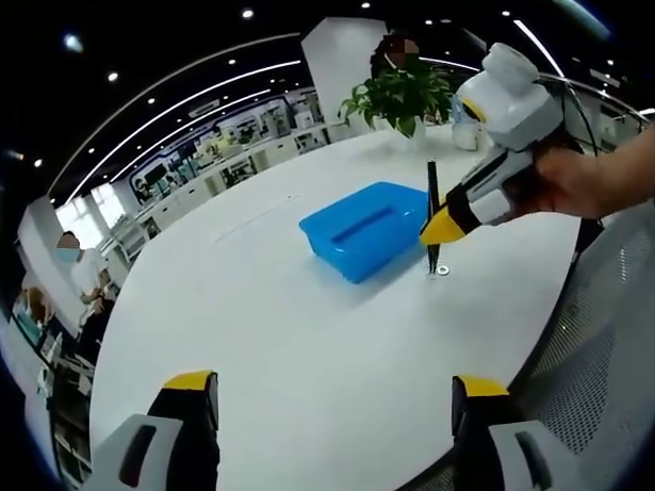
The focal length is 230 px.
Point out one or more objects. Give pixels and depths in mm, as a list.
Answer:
- potted plant [403,88]: 521 mm
- blue container [367,228]: 357 mm

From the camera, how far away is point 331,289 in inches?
10.99

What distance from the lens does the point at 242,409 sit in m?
0.172

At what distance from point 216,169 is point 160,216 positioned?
0.891 meters

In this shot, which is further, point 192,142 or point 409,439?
point 192,142

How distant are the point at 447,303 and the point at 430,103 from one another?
2.061ft

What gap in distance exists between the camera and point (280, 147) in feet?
8.291

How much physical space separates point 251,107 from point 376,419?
5448 mm

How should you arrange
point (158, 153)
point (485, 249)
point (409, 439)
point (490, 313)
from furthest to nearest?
point (158, 153) > point (485, 249) > point (490, 313) > point (409, 439)

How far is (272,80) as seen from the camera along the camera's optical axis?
12.854 feet

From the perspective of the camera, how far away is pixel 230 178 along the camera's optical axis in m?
4.220

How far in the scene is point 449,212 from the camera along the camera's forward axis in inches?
6.66

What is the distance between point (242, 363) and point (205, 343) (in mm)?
83

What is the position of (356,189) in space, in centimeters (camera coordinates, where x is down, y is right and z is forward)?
(-13.4, 6.7, 51.5)

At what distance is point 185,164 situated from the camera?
13.304 feet

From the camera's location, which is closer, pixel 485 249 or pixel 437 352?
pixel 437 352

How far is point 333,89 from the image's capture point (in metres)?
2.602

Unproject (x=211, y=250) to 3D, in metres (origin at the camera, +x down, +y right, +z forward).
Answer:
(0.008, -0.279, 0.489)
